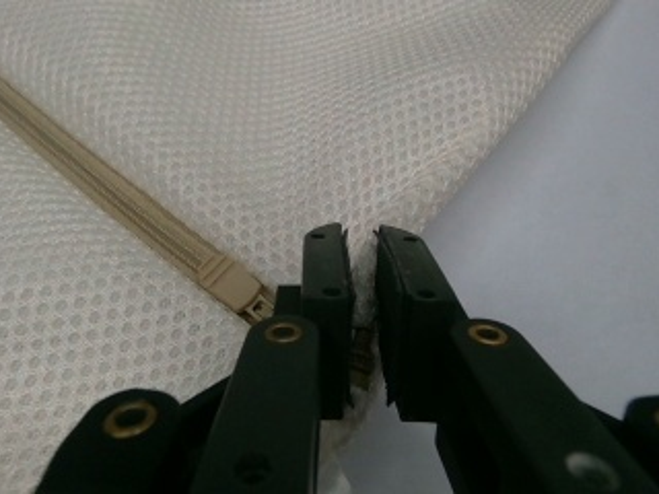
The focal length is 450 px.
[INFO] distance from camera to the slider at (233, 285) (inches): 4.0
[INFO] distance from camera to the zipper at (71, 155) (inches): 5.0
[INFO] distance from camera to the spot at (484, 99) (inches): 5.4
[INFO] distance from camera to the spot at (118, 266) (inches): 4.1
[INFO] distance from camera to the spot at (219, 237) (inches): 4.4
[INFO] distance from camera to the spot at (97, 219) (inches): 4.5
